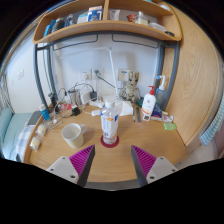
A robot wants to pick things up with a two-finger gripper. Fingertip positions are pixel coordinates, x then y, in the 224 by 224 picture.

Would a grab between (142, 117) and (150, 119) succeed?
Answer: Yes

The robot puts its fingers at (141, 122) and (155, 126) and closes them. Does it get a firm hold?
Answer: No

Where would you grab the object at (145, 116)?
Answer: [[141, 116], [151, 120]]

